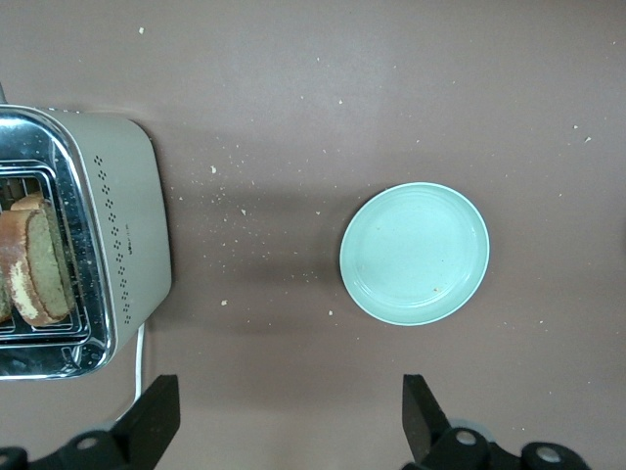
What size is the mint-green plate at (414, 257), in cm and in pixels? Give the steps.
Real size ≈ 19.8 cm
Edges: (343, 277), (486, 230)
Size in pixels = √((486 − 343)² + (277 − 230)²) = 151 px
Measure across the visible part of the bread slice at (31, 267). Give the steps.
Real size ≈ 9.3 cm
Edges: (14, 211), (49, 323)
Size in pixels = √((49 − 14)² + (323 − 211)²) = 117 px
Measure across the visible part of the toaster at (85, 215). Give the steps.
Real size ≈ 25.0 cm
Edges: (85, 113), (85, 373)
Size in pixels = 373 − 113 = 260 px
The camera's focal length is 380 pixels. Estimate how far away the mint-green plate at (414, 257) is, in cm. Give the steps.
Depth = focal length × real size ÷ size in pixels = 380 × 19.8 ÷ 151 = 49.8 cm
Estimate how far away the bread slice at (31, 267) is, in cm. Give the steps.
Depth = focal length × real size ÷ size in pixels = 380 × 9.3 ÷ 117 = 30.2 cm
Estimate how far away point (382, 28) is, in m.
0.446
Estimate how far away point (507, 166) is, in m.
0.493
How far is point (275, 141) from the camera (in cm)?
47.8
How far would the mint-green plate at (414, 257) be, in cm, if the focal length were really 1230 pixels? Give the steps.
Depth = focal length × real size ÷ size in pixels = 1230 × 19.8 ÷ 151 = 161.3 cm
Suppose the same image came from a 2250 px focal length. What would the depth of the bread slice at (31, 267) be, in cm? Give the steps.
Depth = focal length × real size ÷ size in pixels = 2250 × 9.3 ÷ 117 = 178.8 cm
